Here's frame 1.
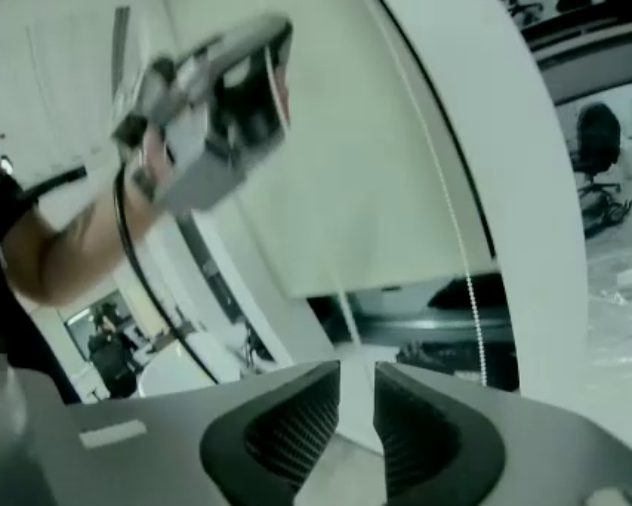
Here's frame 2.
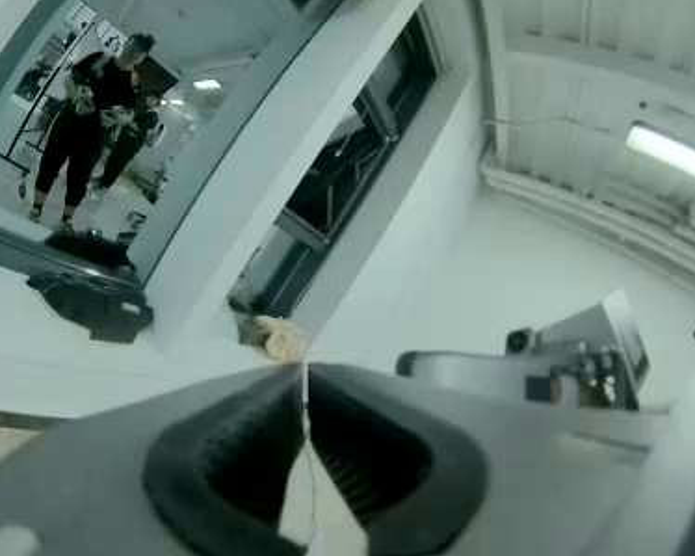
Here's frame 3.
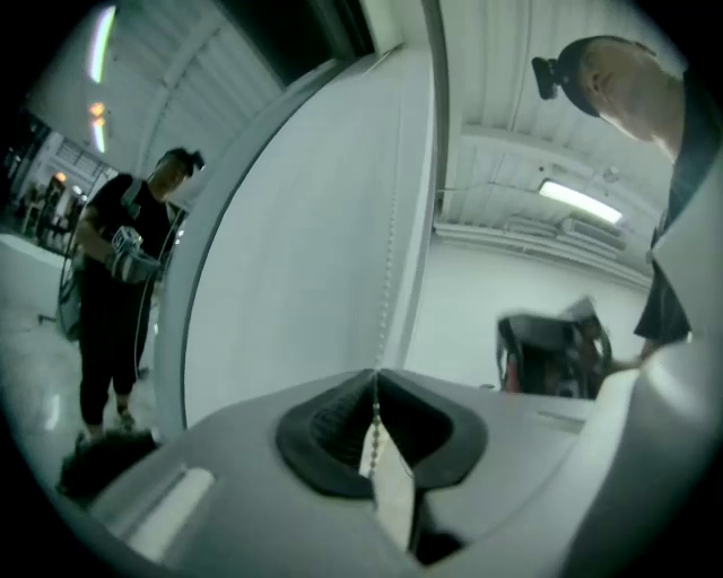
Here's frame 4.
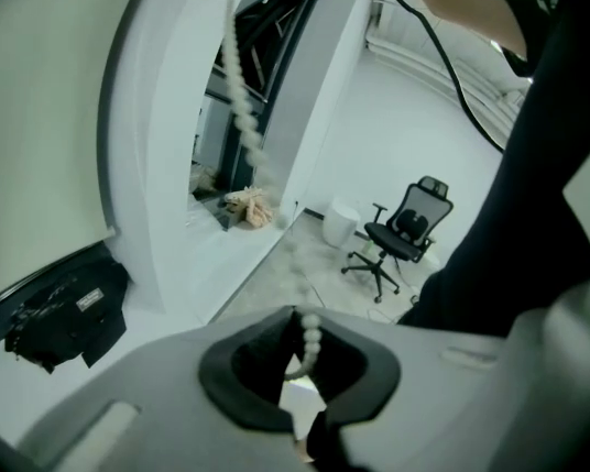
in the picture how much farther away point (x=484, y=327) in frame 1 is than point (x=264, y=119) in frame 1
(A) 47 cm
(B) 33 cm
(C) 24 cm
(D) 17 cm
(B) 33 cm

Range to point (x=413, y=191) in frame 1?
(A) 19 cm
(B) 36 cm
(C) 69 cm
(B) 36 cm

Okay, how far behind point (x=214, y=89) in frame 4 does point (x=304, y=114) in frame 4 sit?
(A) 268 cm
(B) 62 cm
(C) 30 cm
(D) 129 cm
(C) 30 cm

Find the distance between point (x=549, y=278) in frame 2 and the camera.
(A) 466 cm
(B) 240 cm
(B) 240 cm

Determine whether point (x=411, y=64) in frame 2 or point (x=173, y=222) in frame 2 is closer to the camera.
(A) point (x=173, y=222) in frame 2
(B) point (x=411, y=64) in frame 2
(A) point (x=173, y=222) in frame 2

